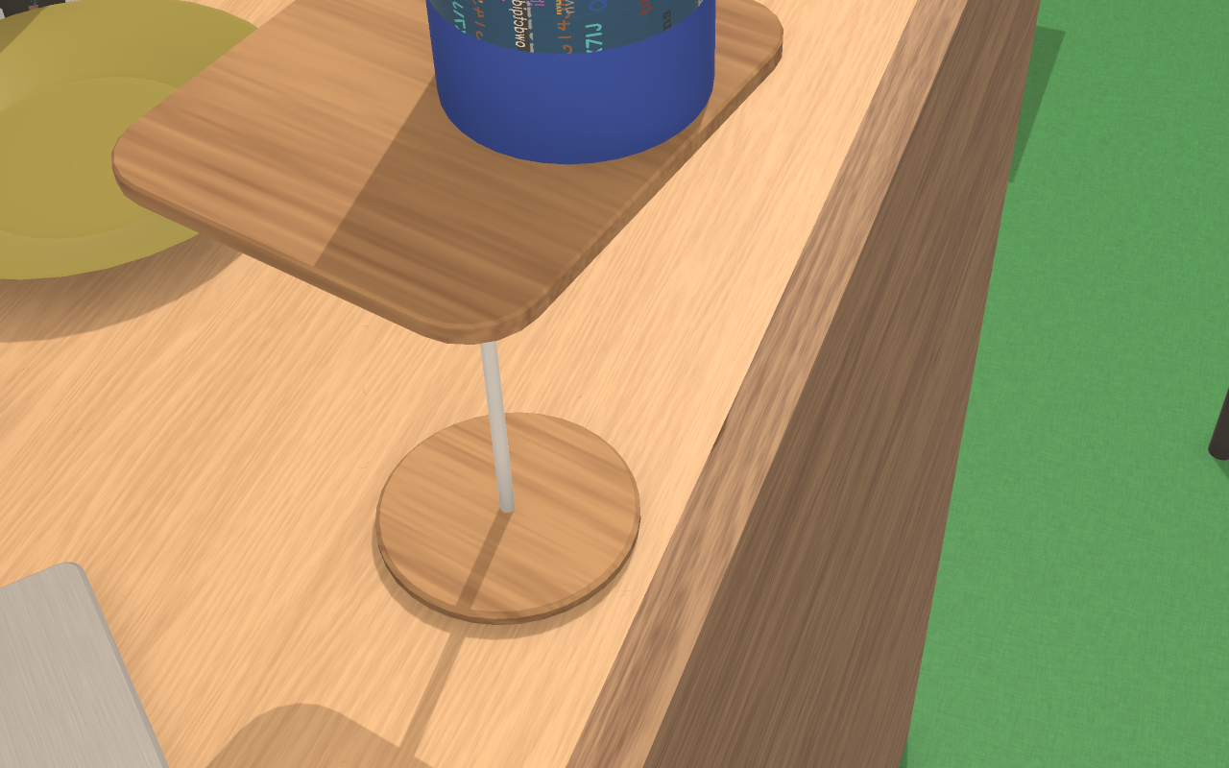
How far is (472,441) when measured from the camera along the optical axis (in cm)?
71.3

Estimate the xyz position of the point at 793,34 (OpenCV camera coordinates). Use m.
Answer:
(0.097, -0.190, 0.921)

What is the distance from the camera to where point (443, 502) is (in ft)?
2.266

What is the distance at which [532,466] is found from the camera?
0.703 m

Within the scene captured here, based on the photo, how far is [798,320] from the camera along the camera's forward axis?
0.587 meters

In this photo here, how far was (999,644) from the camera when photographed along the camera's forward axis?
171.9 centimetres

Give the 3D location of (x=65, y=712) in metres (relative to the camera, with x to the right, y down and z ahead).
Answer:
(-0.201, 0.121, 0.622)

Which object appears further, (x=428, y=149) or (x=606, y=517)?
(x=606, y=517)

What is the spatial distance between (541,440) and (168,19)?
0.367 metres

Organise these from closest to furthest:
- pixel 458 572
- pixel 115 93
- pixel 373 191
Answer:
pixel 373 191 → pixel 458 572 → pixel 115 93

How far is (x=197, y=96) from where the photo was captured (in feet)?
1.759

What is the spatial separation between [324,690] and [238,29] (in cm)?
41.3

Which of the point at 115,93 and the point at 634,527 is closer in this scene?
the point at 634,527

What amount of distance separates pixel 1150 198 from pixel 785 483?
1.747 m

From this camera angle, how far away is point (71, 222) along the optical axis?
824mm

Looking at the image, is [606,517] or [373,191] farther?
[606,517]

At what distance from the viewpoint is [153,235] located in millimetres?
800

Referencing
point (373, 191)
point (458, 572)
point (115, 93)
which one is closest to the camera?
point (373, 191)

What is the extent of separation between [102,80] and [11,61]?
4.9cm

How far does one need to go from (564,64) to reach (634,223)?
0.338 metres

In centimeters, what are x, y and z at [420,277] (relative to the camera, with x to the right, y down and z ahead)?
(-5.5, -3.0, 47.5)

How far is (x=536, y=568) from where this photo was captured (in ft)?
2.185

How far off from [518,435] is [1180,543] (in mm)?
1270
